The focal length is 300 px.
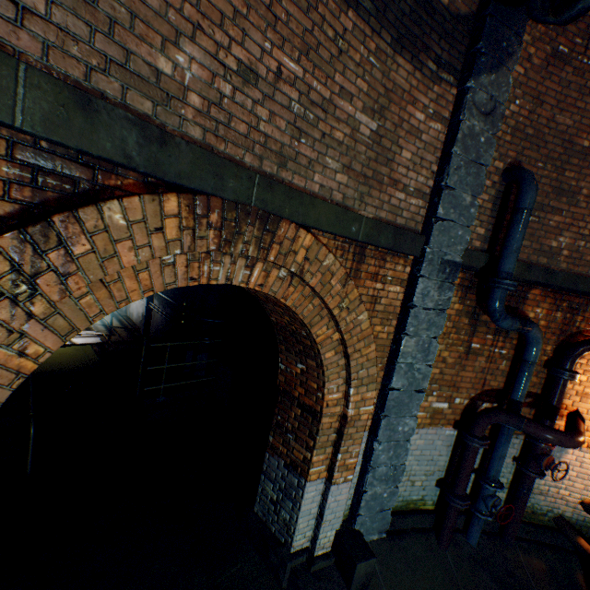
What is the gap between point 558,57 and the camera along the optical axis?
4.01 meters

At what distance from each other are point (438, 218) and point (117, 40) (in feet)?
11.5

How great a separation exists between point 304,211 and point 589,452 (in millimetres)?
6262

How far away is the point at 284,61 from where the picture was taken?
2379 millimetres

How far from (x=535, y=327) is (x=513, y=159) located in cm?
239

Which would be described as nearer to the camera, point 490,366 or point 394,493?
point 394,493

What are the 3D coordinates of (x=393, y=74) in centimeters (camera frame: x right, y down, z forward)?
(105, -235, 314)

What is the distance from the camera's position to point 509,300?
4527 mm

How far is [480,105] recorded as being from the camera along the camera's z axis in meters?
3.56

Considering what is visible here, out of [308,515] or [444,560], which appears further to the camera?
[444,560]

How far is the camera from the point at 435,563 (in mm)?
4445

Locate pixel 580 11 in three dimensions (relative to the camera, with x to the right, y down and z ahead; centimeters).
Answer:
(251, -249, 259)

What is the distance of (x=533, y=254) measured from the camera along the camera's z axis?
14.6ft

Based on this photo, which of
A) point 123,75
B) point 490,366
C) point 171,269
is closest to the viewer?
point 123,75

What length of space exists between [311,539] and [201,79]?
5.45 meters

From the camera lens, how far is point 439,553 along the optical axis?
457 centimetres

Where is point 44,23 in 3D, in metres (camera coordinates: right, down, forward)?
(-1.15, -1.25, 1.36)

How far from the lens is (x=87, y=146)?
59.1 inches

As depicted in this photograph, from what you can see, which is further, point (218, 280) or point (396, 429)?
point (396, 429)

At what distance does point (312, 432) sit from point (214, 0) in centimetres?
430

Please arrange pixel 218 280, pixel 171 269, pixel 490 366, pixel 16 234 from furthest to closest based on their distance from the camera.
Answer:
pixel 490 366 → pixel 218 280 → pixel 171 269 → pixel 16 234

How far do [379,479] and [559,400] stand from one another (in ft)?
9.92

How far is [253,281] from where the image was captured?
8.89 ft
